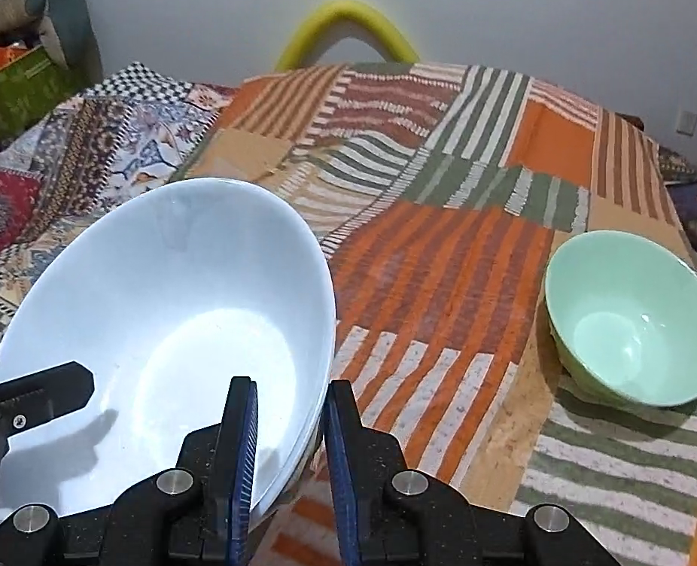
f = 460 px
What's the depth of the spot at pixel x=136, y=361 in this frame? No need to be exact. 17 cm
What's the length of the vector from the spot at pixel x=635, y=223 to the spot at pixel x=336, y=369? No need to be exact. 38 cm
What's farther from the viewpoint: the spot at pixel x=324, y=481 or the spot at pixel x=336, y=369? the spot at pixel x=336, y=369
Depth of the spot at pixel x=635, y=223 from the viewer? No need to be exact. 45 cm
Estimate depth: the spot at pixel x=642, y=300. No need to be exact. 31 cm
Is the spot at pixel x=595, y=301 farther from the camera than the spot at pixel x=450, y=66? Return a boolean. false
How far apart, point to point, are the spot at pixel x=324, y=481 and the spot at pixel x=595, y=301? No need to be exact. 24 cm
